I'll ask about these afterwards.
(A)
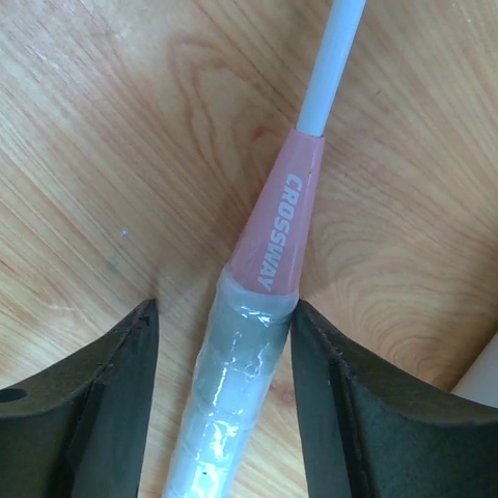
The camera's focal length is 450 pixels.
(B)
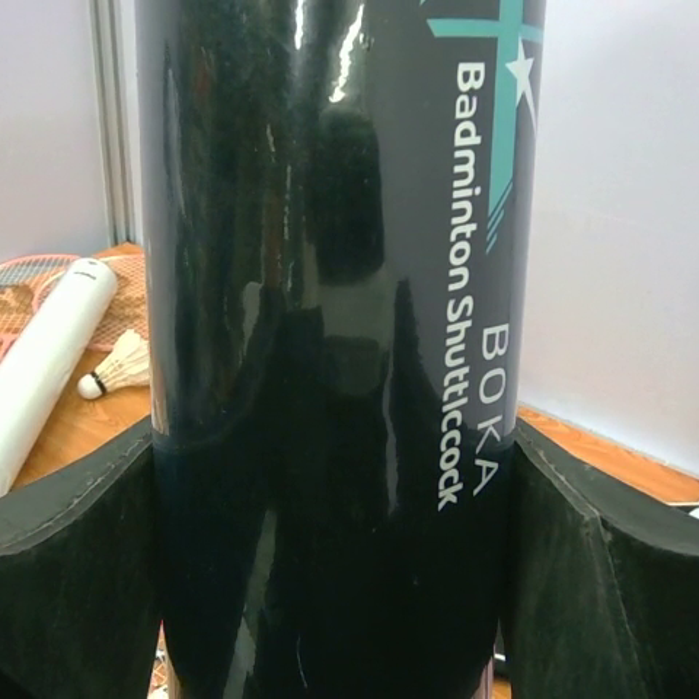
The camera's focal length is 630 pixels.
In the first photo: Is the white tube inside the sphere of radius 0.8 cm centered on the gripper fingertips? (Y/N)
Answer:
N.
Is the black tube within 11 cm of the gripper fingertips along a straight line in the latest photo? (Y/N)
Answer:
Y.
